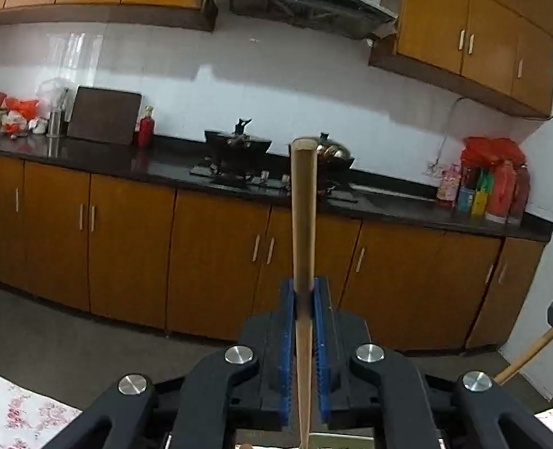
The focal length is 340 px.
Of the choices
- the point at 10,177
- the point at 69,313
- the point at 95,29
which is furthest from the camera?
the point at 95,29

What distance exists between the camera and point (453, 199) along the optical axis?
73.02 inches

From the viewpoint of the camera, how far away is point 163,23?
5.032ft

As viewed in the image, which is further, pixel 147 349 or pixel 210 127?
pixel 210 127

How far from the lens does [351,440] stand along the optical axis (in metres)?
0.276

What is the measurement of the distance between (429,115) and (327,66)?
26.86 inches

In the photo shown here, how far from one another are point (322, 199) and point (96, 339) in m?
1.186

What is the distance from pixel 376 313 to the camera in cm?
152.7

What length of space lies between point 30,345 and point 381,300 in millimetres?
1599

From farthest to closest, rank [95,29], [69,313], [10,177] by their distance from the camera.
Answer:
[95,29]
[69,313]
[10,177]

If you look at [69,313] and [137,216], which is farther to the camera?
[69,313]

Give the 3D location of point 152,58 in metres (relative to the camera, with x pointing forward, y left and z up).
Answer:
(1.652, 0.699, 0.895)

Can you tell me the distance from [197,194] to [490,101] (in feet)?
5.760

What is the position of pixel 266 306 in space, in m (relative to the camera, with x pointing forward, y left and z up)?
(1.471, 0.045, -0.355)

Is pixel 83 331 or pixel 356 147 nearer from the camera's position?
pixel 83 331

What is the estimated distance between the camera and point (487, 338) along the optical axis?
1652 mm

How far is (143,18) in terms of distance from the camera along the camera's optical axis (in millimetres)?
1449

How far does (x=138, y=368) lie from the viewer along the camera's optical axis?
126.4 centimetres

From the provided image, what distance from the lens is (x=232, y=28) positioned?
163.7 cm

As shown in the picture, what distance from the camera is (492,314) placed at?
159.7 centimetres

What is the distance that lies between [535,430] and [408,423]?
0.029 m

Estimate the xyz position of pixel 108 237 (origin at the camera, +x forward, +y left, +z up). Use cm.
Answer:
(132.8, 70.6, -6.2)

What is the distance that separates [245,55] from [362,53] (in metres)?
0.651
